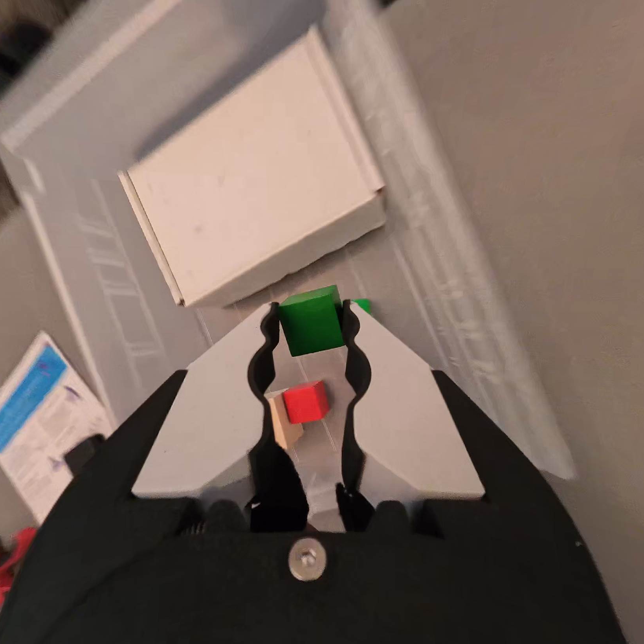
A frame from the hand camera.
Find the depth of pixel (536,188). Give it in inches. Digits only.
8.7

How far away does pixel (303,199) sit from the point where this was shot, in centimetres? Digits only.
19.8

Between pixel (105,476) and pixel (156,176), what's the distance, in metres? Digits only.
0.220

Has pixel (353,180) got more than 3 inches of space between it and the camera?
yep

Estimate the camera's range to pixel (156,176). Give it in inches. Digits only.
8.7

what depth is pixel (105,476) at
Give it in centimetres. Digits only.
6.2

